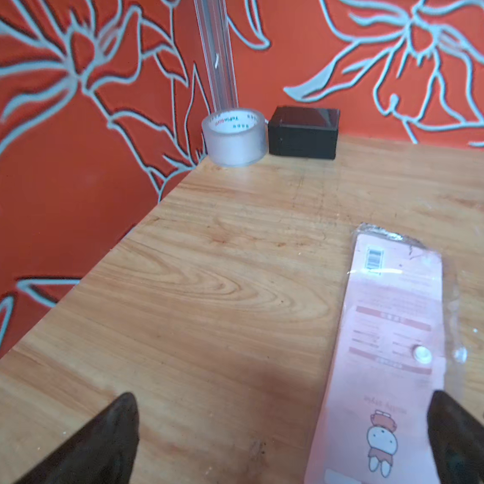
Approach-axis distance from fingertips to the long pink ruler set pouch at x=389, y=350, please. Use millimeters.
96 mm or so.
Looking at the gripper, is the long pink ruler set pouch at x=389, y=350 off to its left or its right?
The long pink ruler set pouch at x=389, y=350? right.
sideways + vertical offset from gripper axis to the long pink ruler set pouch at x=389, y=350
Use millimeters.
Shift 82 mm to the right and 76 mm down.
